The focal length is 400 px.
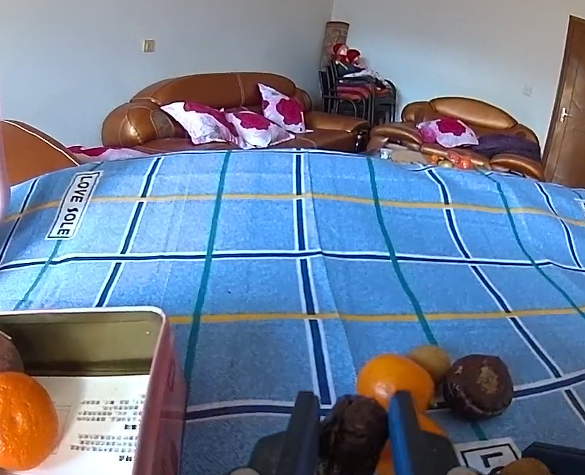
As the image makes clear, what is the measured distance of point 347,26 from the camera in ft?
13.39

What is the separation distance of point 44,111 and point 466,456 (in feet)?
8.19

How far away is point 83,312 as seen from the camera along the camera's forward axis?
0.18 m

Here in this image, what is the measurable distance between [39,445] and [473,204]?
42.7cm

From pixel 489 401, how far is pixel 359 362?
0.259 ft

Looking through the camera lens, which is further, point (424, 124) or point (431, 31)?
point (431, 31)

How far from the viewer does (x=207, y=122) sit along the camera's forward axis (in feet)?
7.08

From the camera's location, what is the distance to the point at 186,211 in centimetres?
36.0

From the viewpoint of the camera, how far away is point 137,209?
358 millimetres

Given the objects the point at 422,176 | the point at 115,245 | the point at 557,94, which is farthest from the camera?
the point at 557,94

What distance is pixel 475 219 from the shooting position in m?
0.39

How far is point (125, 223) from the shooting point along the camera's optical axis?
346 mm

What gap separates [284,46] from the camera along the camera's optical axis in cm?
360.1

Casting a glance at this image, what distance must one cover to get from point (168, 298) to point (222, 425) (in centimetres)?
12.1

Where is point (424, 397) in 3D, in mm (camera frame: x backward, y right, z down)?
(-170, 63, 76)

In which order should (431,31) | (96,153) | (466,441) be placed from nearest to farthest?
1. (466,441)
2. (96,153)
3. (431,31)

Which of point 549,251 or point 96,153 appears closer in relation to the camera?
point 549,251

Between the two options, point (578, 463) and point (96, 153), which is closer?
point (578, 463)

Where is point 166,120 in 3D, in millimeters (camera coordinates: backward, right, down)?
(-2215, -761, -711)

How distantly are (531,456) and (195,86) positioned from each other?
9.276ft

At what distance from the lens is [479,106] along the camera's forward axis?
3.37m

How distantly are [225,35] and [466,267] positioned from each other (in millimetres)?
3218

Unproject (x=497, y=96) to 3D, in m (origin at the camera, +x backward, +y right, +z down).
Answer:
(-3.511, 2.027, -1.552)
